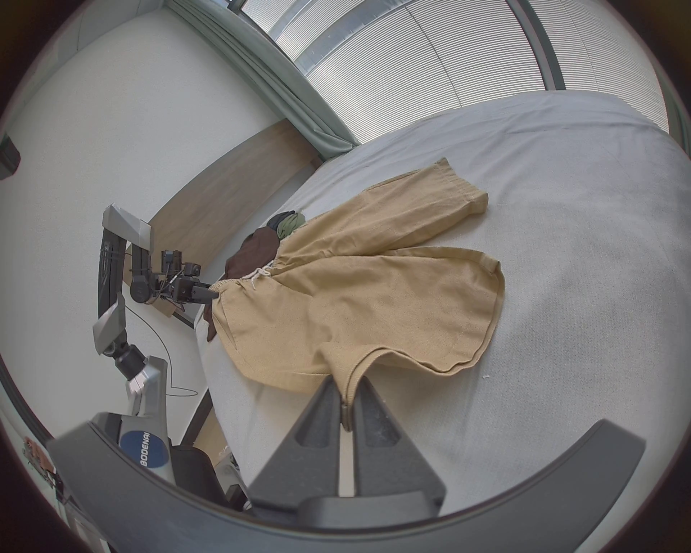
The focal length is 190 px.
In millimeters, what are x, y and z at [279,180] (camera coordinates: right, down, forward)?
(-442, -644, 1132)

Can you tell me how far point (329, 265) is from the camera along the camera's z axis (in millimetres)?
288

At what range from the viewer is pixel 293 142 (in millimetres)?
1174

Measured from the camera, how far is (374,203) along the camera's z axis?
1.191ft

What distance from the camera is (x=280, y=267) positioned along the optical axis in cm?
38.3

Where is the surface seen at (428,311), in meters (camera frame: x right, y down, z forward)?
(0.082, 0.034, 0.174)

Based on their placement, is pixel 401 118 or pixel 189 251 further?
pixel 401 118

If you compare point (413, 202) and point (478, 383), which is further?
point (413, 202)

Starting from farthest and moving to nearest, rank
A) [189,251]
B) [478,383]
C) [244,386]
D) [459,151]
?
[189,251] > [459,151] > [244,386] > [478,383]

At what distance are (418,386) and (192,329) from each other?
122.5 centimetres

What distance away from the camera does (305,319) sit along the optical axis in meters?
0.260

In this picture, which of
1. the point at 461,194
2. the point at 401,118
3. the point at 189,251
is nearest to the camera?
the point at 461,194

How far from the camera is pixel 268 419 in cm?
19.5

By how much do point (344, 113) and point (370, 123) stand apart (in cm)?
19.6

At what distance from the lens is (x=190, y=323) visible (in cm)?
79.1

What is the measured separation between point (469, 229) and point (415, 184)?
0.182m

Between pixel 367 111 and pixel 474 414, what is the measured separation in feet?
4.806

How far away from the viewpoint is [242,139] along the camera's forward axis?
959 mm

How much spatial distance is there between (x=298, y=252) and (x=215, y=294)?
0.200 m

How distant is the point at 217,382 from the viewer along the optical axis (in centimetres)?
32.0

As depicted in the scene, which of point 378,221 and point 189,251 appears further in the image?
point 189,251

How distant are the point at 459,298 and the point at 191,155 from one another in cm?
136.9

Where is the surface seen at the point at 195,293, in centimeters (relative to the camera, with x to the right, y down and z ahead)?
(-32.6, 3.5, 34.0)
